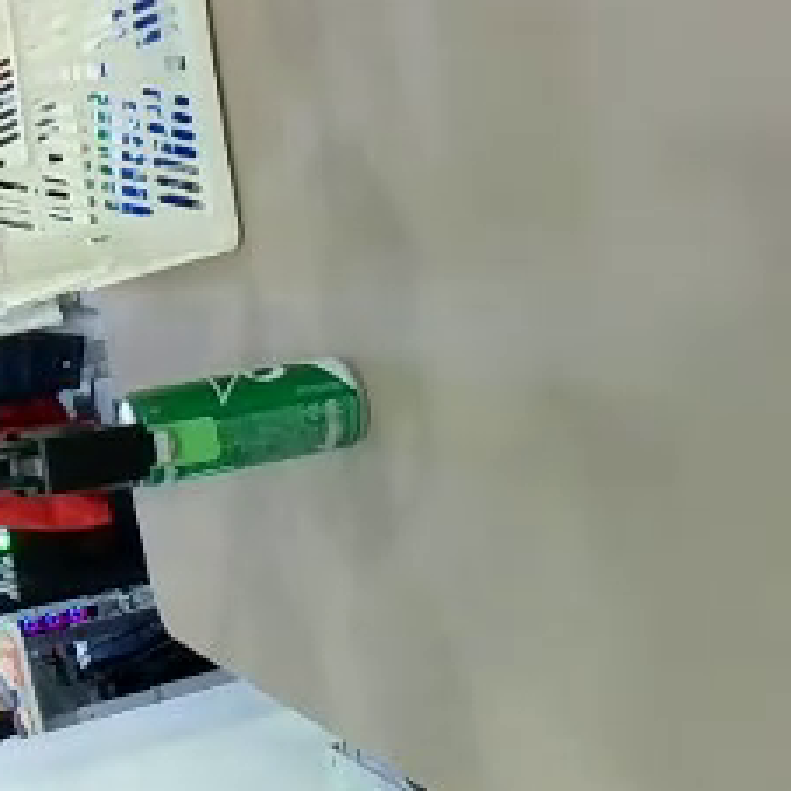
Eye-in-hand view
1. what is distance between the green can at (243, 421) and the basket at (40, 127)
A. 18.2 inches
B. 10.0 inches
B
